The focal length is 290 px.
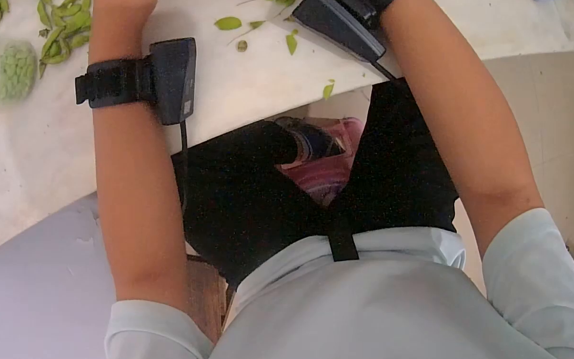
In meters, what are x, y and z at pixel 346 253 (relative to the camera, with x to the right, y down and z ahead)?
(0.075, 0.090, 0.351)

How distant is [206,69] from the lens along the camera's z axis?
0.236 m

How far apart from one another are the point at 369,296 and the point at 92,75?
1.022 feet

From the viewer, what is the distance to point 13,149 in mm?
265

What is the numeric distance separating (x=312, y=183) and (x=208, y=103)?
0.312 m

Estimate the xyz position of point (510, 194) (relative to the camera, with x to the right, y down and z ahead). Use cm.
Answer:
(19.1, 0.5, 19.6)

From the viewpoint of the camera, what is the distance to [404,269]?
0.306 m

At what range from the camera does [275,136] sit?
2.315 ft

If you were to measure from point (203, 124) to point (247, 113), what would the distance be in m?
0.041

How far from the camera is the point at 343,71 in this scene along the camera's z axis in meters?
0.234

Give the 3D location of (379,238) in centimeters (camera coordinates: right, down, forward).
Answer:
(12.3, 7.5, 36.7)

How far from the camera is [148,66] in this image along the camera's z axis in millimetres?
196

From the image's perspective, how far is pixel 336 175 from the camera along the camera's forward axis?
0.564 m

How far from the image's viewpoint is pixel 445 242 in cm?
36.6

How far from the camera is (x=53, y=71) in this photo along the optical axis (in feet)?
0.766
